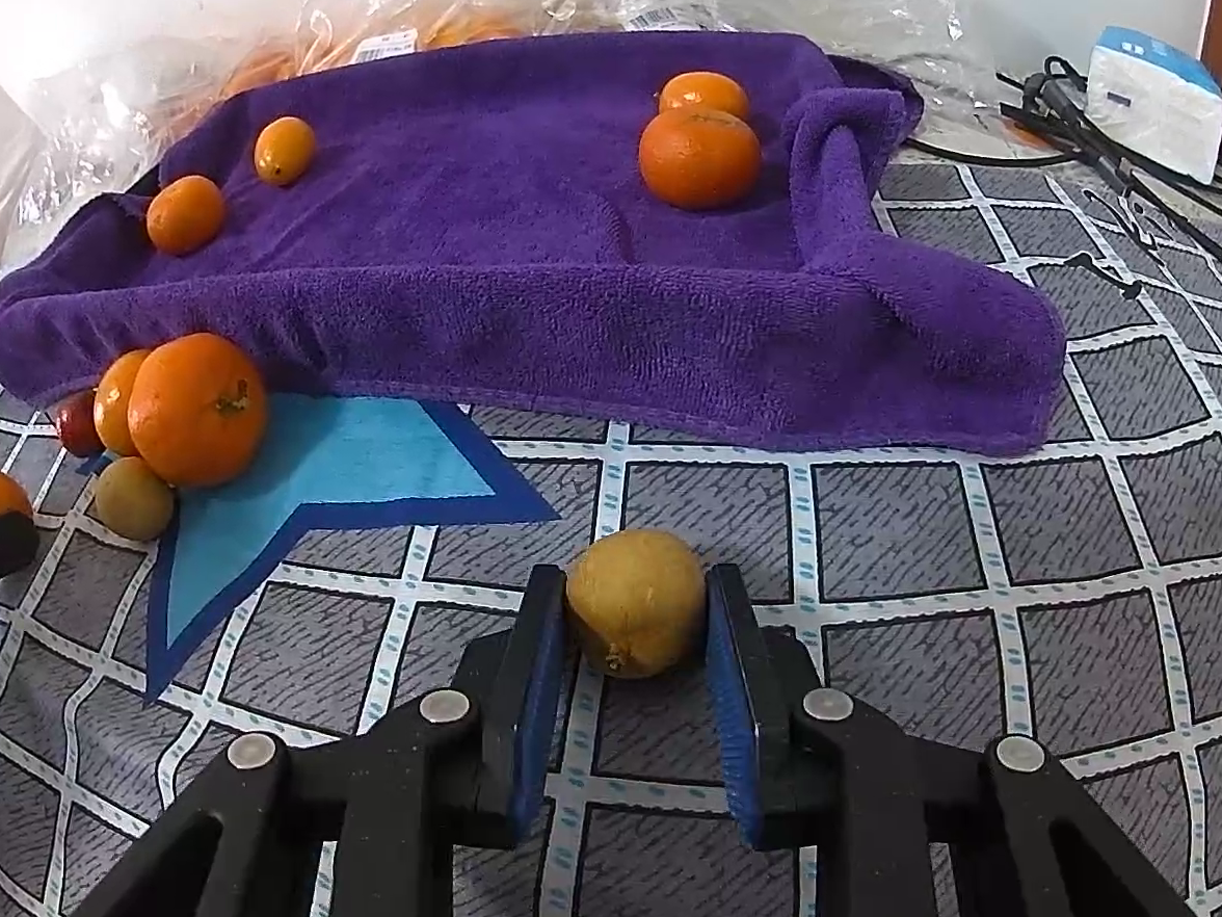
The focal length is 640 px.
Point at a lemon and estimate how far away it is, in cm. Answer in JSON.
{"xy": [637, 601], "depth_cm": 10.5}
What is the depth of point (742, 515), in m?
0.14
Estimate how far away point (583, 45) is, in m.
0.27
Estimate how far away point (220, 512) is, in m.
0.15
